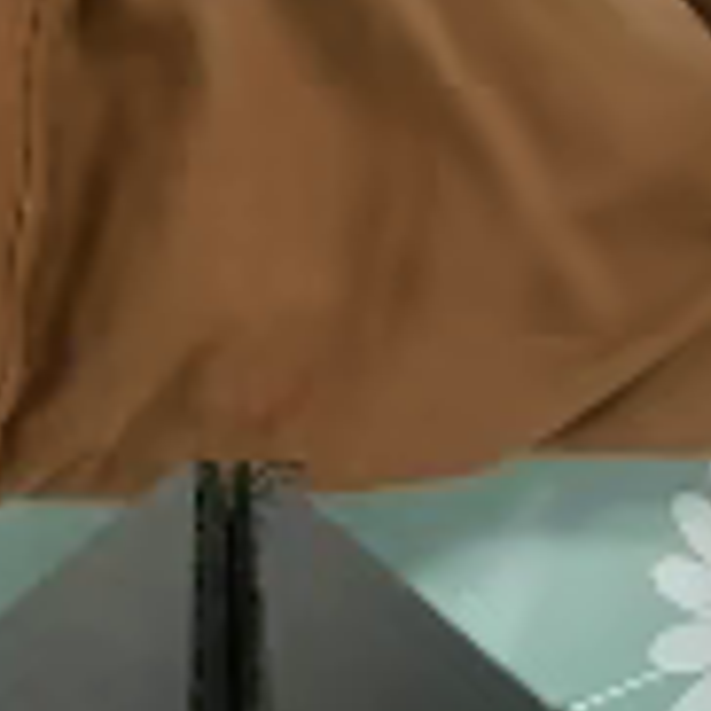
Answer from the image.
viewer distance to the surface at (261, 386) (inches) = 17
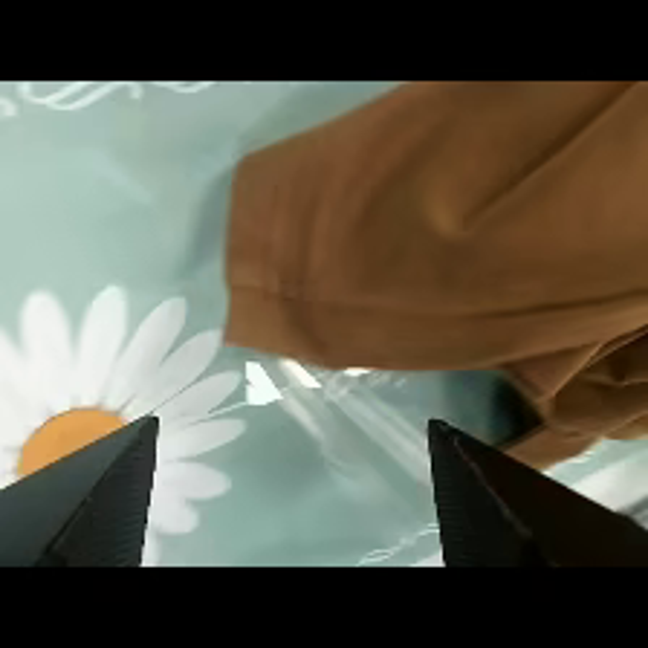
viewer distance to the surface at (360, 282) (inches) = 10
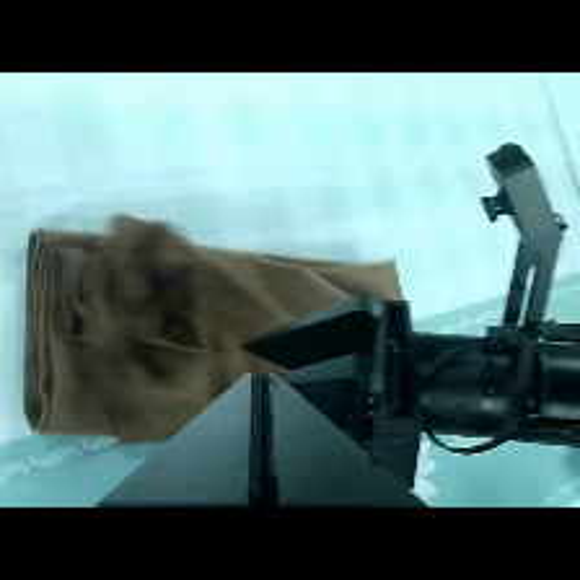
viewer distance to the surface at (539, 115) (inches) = 34
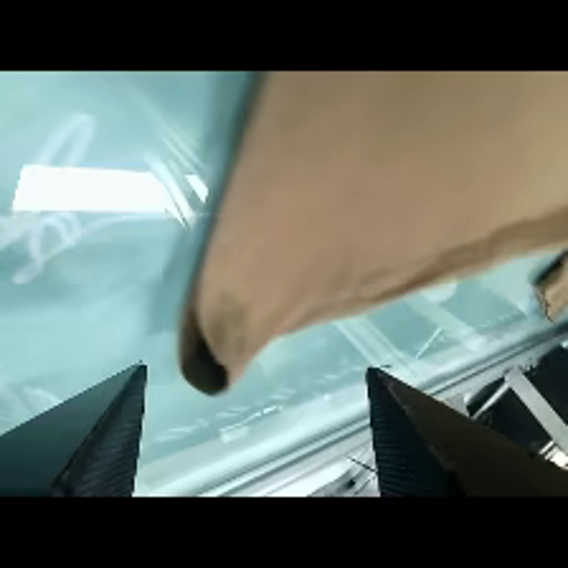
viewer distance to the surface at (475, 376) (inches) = 24
